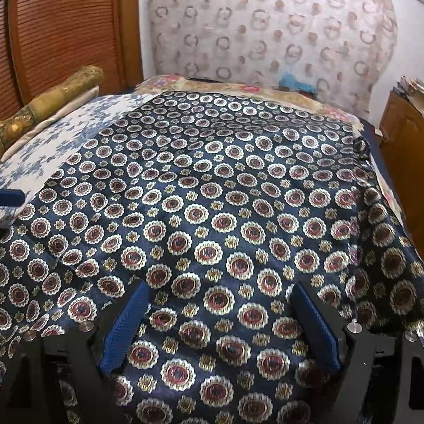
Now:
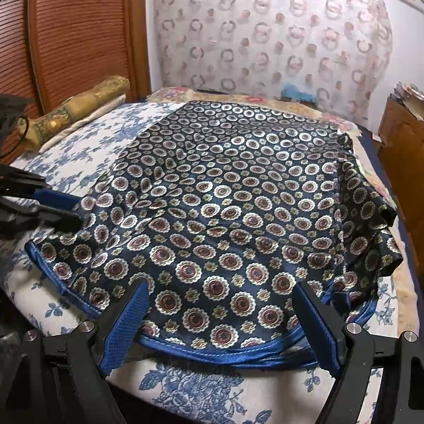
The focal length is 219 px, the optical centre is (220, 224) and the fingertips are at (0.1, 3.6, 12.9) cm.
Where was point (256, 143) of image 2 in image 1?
[239, 151]
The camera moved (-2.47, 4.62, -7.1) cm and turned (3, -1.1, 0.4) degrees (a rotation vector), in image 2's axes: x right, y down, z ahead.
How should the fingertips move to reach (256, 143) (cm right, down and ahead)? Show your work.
Match in image 1: (239, 151)
Lens distortion: too large to triangulate
Estimated depth ≈ 25.6 cm
Right of the camera ≈ 4.5 cm
Down from the camera ≈ -10.0 cm
From the fingertips = (right, down, depth) − fingertips = (4.5, -10.0, 25.6) − (0.1, 3.6, 12.9) = (4.4, -13.6, 12.7) cm
Between the fingers? no
